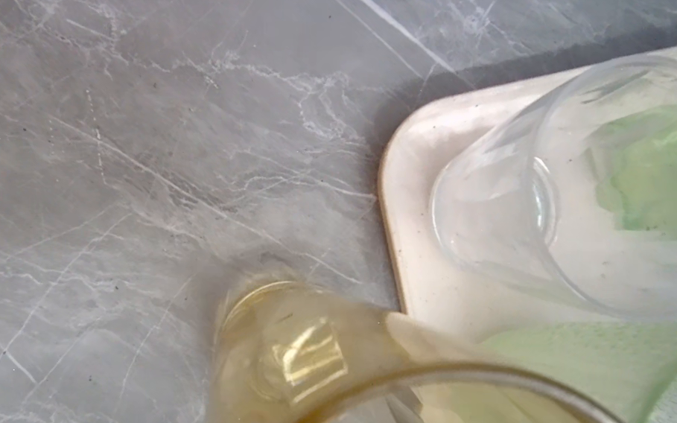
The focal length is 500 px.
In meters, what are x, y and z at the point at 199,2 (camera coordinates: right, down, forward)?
(-0.064, -0.089, 0.225)

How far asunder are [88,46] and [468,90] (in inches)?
6.90

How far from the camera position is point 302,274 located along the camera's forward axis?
0.23 meters

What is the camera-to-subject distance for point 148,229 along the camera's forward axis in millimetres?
209

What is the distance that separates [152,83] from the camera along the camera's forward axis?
21.6cm

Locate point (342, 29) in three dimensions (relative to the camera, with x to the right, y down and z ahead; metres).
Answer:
(-0.001, -0.078, 0.244)

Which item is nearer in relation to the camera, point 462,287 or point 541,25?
point 462,287

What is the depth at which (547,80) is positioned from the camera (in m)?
0.26

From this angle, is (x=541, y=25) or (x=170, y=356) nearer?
(x=170, y=356)

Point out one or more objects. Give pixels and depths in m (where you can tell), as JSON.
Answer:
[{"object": "amber glass", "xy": [288, 366]}, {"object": "tray", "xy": [408, 180], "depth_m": 0.231}]

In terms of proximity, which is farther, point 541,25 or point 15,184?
point 541,25

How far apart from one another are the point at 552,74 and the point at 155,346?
217 millimetres

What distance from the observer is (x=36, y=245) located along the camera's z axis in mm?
194

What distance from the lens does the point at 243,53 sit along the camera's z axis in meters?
0.23

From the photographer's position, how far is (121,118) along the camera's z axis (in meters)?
0.21

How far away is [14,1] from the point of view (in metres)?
0.20

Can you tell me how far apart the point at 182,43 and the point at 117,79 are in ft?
0.11

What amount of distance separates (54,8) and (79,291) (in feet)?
0.39
